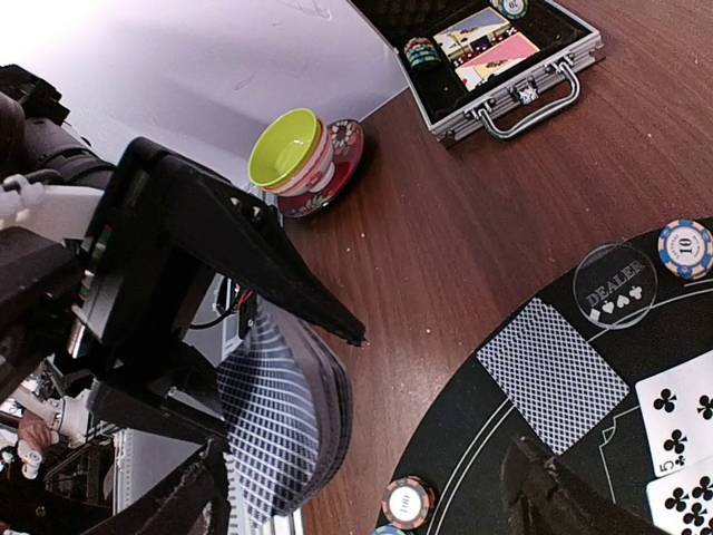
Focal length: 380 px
**Question:** How far past the fingertips, in the pointing direction, is the case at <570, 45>?
A. 403 mm
B. 276 mm
**Answer:** B.

**Question:** How far past the fingertips, in the pointing direction, is the card at <676, 396>?
A. 37 mm
B. 24 mm
C. 54 mm
**Answer:** C.

**Question:** lateral delta fingertips to the card at <676, 396>
A. left 186 mm
B. right 186 mm
**Answer:** B.

**Question:** Is the case left or right of the robot hand?
A. left
B. right
**Answer:** B.

